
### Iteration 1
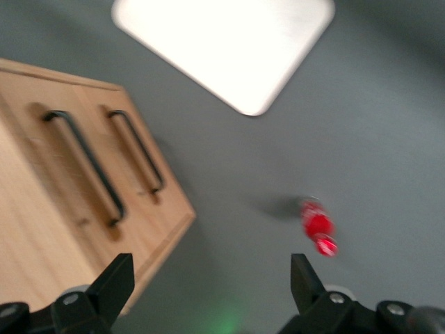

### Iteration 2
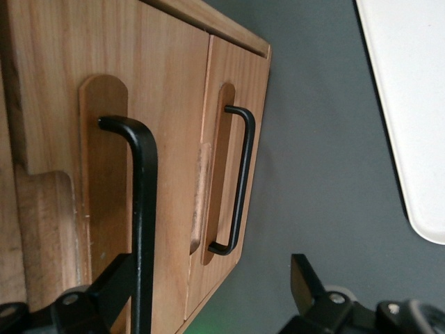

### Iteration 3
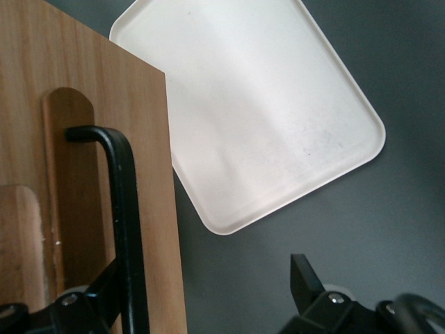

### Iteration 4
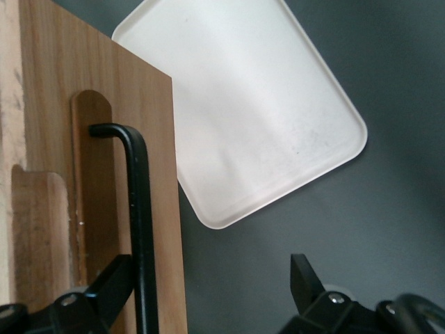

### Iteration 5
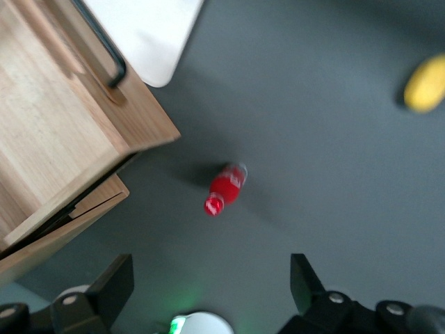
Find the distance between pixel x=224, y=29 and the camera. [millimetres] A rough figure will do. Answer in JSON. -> {"answer_mm": 517}
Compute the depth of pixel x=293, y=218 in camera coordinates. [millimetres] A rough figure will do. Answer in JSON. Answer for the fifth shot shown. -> {"answer_mm": 591}
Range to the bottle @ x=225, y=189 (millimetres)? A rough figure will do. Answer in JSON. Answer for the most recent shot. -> {"answer_mm": 458}
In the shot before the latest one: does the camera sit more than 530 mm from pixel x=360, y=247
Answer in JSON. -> {"answer": false}
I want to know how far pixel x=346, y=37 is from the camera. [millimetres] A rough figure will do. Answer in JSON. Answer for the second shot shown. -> {"answer_mm": 325}
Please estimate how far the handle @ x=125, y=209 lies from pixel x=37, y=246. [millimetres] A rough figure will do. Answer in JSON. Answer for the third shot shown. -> {"answer_mm": 43}
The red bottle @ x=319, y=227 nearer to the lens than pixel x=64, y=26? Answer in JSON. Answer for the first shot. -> {"answer": true}
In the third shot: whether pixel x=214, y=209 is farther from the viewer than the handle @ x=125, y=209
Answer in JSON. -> {"answer": true}
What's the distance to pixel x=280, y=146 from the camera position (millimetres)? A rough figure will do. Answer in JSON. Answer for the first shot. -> {"answer_mm": 582}
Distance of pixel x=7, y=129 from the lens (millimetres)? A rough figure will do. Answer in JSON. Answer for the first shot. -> {"answer_mm": 288}
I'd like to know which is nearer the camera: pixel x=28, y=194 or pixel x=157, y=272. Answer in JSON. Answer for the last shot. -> {"answer": "pixel x=28, y=194"}
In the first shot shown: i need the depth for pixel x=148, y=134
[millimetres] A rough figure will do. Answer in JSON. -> {"answer_mm": 613}
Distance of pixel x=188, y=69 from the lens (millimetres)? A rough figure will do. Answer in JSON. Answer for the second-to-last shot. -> {"answer_mm": 428}
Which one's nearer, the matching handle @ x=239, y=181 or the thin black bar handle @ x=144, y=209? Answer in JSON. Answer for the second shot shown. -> {"answer": "thin black bar handle"}
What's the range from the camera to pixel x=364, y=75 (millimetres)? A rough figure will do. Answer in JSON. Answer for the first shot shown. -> {"answer_mm": 529}
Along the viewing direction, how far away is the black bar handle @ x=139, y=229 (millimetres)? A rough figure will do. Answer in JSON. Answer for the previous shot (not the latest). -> {"answer_mm": 139}
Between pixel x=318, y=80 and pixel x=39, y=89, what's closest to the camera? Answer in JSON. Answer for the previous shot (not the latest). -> {"answer": "pixel x=39, y=89"}
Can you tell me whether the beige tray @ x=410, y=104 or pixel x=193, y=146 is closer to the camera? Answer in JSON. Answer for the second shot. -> {"answer": "pixel x=193, y=146"}
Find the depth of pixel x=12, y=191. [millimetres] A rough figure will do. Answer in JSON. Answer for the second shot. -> {"answer_mm": 114}
